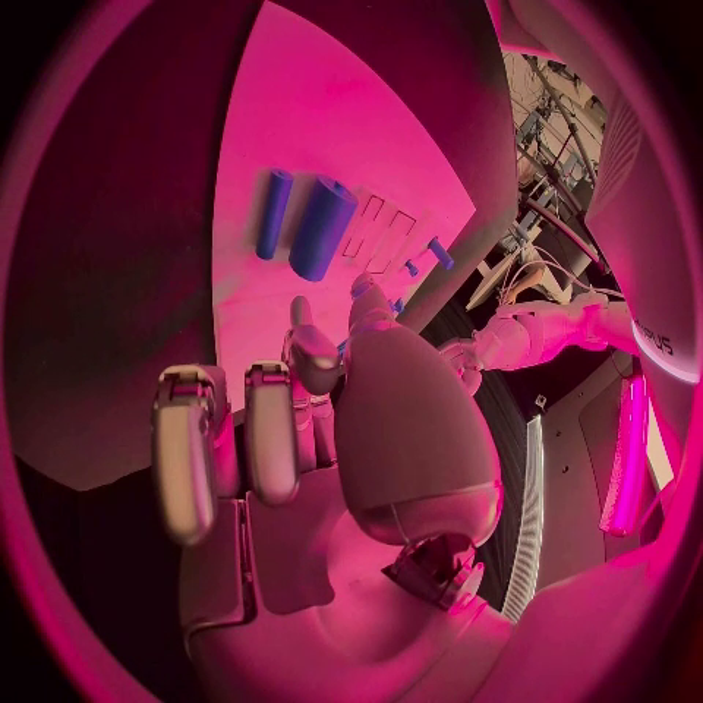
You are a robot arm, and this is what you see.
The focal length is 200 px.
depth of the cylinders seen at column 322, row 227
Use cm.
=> 12.6 centimeters
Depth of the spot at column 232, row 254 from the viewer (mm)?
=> 123 millimeters
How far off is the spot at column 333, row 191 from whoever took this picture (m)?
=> 0.113 meters
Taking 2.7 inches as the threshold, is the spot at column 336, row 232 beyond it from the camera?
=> Yes
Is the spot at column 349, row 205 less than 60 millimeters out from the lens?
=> No
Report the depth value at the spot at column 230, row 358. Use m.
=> 0.206 meters
